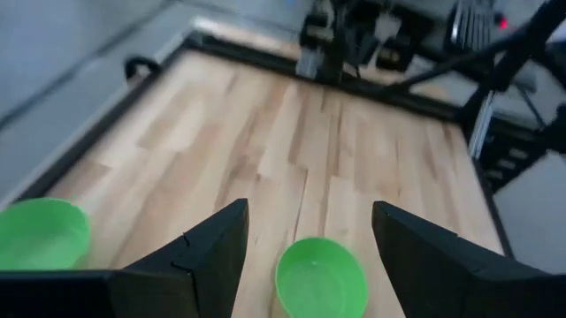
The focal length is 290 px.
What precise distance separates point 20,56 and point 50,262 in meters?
2.615

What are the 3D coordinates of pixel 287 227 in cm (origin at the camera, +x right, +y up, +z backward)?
(0.4, -11.3, -49.6)

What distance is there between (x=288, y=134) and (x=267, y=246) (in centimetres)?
27.4

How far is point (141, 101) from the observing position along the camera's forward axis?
2.045 feet

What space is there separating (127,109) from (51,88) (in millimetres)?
1948

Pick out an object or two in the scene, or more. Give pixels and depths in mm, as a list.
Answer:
- mid-table green bowl (322, 278): 423 mm

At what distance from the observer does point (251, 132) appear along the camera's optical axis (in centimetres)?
63.3

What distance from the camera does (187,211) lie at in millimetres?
476

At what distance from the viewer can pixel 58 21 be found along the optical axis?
2491 millimetres

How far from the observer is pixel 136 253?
15.74 inches

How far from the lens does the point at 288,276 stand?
41.7 cm

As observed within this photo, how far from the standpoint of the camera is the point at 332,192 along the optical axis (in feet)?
1.878

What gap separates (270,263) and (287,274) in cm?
3.8

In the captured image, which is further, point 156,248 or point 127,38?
point 127,38

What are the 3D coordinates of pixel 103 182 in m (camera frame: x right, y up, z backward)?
(-0.305, -0.034, -0.477)

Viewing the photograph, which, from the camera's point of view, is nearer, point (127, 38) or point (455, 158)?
point (455, 158)

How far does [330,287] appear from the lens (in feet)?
1.368

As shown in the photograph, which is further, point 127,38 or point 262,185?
point 127,38
